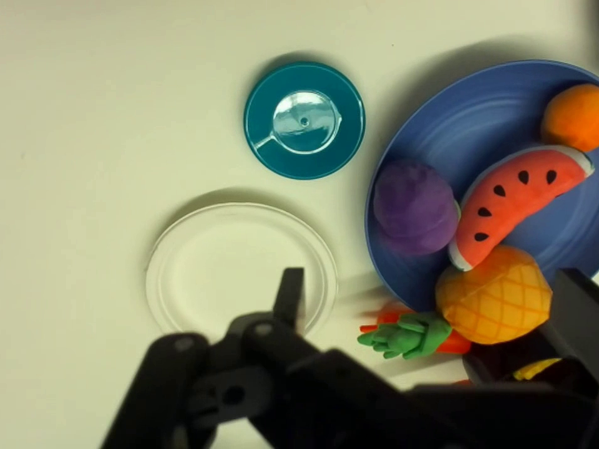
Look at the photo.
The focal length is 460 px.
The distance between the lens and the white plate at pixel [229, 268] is 44 centimeters.
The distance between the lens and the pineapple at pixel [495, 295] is 39 centimeters.
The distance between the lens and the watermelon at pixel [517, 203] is 37 centimeters.
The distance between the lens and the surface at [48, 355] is 48 centimeters.
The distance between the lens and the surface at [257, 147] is 39 centimeters.
